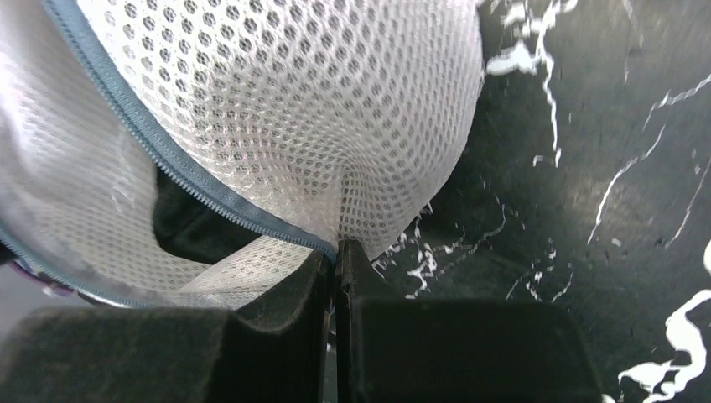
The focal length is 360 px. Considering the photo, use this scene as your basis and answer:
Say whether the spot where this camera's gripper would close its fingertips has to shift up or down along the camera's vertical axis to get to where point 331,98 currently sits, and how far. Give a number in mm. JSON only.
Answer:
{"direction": "up", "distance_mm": 47}

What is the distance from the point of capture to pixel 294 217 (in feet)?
0.359

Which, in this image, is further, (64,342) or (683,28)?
(683,28)

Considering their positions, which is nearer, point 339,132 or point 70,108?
point 339,132

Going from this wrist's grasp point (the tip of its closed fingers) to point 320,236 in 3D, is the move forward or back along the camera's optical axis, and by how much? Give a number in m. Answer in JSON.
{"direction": "back", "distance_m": 0.031}

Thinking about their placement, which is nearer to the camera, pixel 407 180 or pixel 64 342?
pixel 64 342

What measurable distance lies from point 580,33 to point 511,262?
0.102 meters

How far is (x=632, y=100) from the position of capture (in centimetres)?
13.6

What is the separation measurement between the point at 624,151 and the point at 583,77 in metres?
0.034

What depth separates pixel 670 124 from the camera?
0.134 metres

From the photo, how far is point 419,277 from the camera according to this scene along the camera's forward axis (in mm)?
202

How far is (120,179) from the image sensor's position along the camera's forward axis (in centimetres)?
16.4

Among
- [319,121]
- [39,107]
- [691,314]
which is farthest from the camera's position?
[691,314]

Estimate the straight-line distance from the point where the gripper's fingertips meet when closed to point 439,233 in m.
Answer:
0.064

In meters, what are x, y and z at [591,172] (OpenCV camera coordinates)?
(0.098, -0.014, 0.150)

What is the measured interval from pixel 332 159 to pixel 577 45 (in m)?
0.104

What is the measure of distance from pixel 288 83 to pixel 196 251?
11.6 cm

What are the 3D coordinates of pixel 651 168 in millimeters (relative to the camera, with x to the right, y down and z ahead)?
(116, -14, 141)

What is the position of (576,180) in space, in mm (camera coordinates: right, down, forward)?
(94, -10, 153)

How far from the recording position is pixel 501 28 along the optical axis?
14.4 centimetres

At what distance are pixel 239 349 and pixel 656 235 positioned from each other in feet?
0.578

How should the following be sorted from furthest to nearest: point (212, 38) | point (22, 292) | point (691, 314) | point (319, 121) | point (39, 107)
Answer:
point (22, 292) → point (691, 314) → point (39, 107) → point (319, 121) → point (212, 38)

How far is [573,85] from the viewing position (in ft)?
0.464

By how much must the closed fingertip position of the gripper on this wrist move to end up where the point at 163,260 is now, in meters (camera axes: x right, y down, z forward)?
(-0.078, 0.008, 0.012)

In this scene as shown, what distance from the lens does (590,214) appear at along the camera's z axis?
0.513 feet

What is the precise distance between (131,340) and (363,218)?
111 mm

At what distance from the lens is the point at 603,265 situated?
0.531 ft
